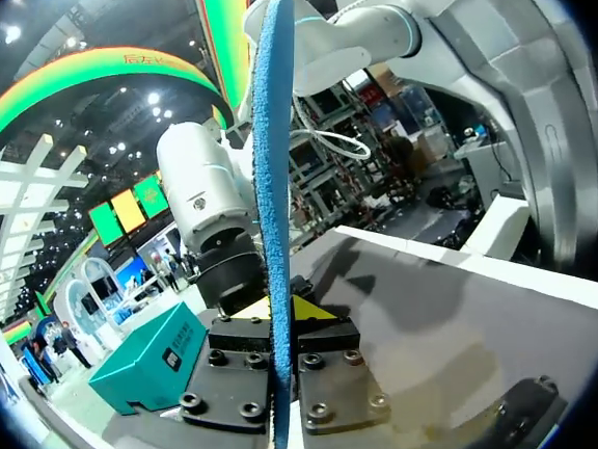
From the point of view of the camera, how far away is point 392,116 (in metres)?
2.818

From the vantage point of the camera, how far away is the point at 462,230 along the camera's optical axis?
4.236 ft

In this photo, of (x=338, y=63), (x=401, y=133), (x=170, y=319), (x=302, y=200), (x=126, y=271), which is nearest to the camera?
(x=338, y=63)

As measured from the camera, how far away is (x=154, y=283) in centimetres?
476.2

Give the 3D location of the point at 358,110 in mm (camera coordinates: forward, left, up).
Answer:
(2286, -714, 1335)

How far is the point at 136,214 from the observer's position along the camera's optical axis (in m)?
5.487

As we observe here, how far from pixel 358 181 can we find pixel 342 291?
2297 millimetres

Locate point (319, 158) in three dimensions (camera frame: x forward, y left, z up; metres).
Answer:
(2.393, -0.229, 0.740)

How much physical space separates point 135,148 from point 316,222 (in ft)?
19.680

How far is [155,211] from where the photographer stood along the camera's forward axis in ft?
18.984

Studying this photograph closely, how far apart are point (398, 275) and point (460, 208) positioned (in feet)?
5.993

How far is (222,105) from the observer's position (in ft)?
17.736

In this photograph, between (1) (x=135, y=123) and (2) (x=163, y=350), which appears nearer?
(2) (x=163, y=350)

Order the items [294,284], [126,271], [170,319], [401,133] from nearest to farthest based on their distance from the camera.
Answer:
[294,284] < [170,319] < [401,133] < [126,271]

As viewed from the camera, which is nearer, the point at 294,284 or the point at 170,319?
the point at 294,284

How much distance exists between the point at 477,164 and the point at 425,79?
2.310 ft

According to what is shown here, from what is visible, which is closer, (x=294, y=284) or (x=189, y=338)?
(x=294, y=284)

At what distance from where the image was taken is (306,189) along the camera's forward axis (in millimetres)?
2325

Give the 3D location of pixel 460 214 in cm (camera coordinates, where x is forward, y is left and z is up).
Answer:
(156.7, -143.3, 7.3)

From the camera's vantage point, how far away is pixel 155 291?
461.6 centimetres

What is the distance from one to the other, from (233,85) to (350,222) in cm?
492.1

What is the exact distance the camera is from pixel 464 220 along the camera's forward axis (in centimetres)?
136.2

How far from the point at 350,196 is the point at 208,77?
488.6cm
